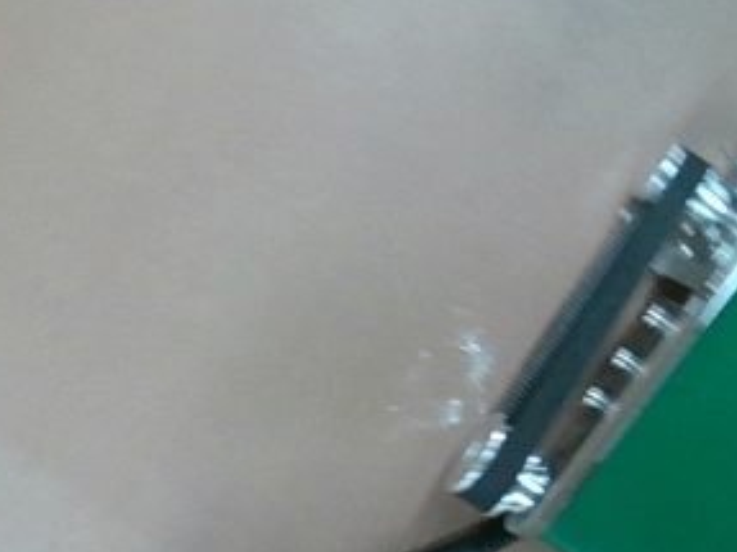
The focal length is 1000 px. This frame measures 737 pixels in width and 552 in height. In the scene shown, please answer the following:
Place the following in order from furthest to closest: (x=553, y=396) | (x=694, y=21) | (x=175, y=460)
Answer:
(x=175, y=460), (x=694, y=21), (x=553, y=396)

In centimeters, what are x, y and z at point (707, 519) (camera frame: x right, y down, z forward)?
(9.8, 7.1, 29.1)

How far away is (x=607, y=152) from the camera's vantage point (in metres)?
0.344

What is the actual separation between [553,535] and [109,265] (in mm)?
178

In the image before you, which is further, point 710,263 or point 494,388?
point 494,388

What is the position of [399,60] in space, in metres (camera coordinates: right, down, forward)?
(0.010, -0.073, 0.342)

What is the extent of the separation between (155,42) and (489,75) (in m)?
0.115

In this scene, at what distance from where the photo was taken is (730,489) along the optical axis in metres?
0.289

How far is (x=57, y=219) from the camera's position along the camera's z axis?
351 mm

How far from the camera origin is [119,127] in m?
0.347

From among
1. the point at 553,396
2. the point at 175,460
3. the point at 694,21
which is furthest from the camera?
the point at 175,460

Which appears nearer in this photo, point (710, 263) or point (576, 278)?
point (710, 263)

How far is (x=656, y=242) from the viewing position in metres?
0.303

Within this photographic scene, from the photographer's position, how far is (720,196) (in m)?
0.308

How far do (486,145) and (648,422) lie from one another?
11.1 cm

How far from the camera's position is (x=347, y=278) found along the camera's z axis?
35.1 cm

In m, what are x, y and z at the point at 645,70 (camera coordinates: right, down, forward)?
(0.091, -0.068, 0.340)

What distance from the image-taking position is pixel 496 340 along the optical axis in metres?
0.352

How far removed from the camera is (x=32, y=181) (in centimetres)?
35.0

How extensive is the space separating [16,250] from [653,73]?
0.229 meters

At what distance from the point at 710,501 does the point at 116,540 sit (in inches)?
8.26

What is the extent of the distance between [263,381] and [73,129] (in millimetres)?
112

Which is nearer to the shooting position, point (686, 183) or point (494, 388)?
point (686, 183)
